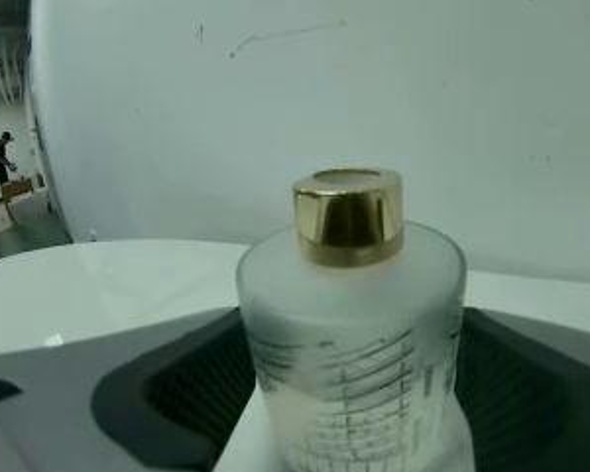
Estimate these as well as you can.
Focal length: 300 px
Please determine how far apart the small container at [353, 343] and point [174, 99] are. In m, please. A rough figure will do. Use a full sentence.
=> The segment joining the small container at [353, 343] and point [174, 99] has a length of 0.39 metres.
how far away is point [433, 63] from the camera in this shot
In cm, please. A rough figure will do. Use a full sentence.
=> In this image, the depth of point [433, 63] is roughly 14 centimetres.
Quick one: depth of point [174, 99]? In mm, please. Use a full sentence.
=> From the lens, point [174, 99] is about 360 millimetres away.
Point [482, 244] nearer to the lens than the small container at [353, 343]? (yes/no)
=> No.
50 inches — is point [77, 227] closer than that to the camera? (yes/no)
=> No.
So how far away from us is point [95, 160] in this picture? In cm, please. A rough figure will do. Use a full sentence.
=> The camera is separated from point [95, 160] by 81 centimetres.
